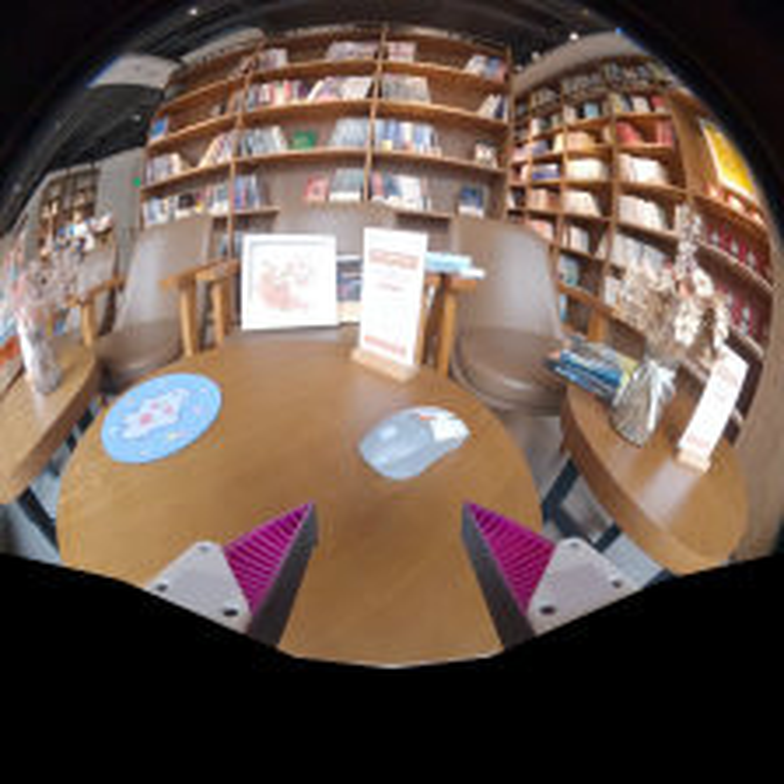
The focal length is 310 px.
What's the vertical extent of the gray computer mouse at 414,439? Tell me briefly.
Its top is 3.9 centimeters up.
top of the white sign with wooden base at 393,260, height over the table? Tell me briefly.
It reaches 20.1 centimeters.
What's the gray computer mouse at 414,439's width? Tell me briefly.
I'd estimate 6.2 centimeters.
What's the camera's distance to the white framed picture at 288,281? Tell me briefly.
82.8 centimeters from the camera.
